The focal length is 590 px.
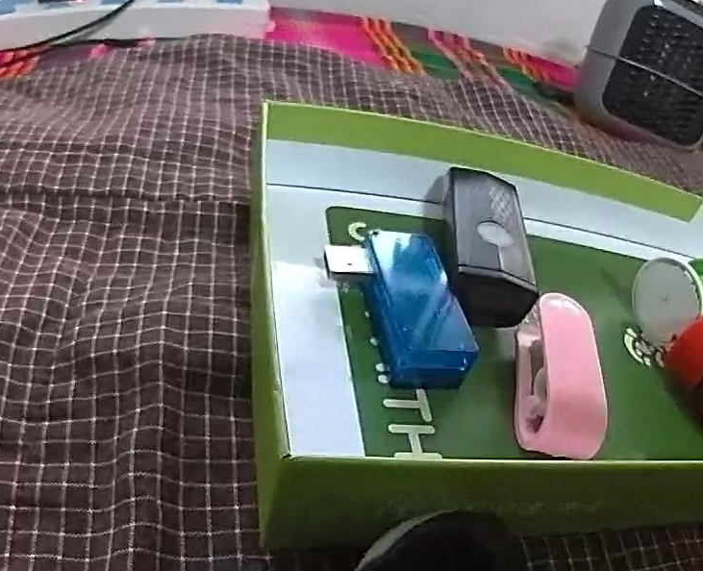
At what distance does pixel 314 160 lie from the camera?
0.216 metres

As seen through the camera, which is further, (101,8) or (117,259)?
(101,8)

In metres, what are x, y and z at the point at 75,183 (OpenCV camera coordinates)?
(-0.100, -0.042, 0.200)

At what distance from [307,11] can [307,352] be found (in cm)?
42.5

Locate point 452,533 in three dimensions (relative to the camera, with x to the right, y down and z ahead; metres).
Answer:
(0.018, 0.044, 0.099)

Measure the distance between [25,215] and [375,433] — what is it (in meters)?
0.143

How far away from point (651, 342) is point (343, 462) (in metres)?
0.157

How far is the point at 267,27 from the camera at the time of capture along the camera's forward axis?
0.402 meters

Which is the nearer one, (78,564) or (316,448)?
(78,564)

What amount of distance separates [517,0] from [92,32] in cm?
39.7

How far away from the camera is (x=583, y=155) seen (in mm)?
305

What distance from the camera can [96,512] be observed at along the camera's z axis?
11.9 cm

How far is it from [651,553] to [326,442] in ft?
0.314

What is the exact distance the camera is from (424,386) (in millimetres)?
159

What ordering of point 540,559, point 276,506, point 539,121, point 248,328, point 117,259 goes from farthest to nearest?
point 539,121 → point 117,259 → point 248,328 → point 540,559 → point 276,506

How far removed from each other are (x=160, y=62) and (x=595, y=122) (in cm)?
31.2

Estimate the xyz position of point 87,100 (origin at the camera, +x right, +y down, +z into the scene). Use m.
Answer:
(-0.123, -0.093, 0.253)

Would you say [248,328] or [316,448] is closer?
[316,448]

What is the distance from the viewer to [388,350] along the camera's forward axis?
0.159 metres

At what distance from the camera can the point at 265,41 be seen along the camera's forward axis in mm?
308

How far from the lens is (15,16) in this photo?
33.6 cm

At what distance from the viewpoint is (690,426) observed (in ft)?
0.578

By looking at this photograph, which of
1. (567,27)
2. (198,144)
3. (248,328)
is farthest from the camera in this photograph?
(567,27)
